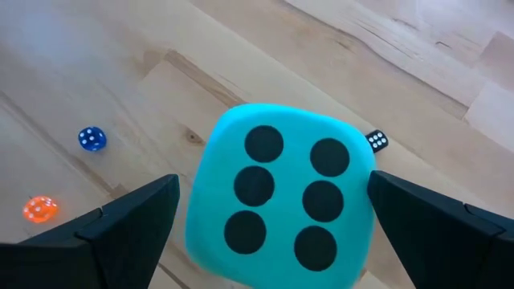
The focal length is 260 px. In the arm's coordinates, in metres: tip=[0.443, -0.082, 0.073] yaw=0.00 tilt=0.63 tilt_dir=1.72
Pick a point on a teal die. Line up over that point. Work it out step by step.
Teal die: pixel (280, 204)
Where the gripper would land: (281, 187)
Offset right in the image ≈ -0.001 m
Offset up in the image ≈ -0.006 m
Image right, in the arm's axes = (cos(yaw), sin(yaw)) = (cos(0.00), sin(0.00)) = (1.000, 0.000)
Image up, in the arm's axes = (-sin(yaw), cos(yaw)) = (0.000, 1.000)
Move = offset right * image right + offset up * image up = -0.001 * (1.000, 0.000) + (-0.006) * (0.000, 1.000) = (-0.001, -0.006) m
New position = tip + move = (0.443, -0.082) + (-0.001, -0.006) = (0.442, -0.088) m
Distance to move = sqrt((-0.001)^2 + (-0.006)^2) = 0.006 m
Lined up before moving (within 0.02 m)? 0.006 < 0.02, so yes
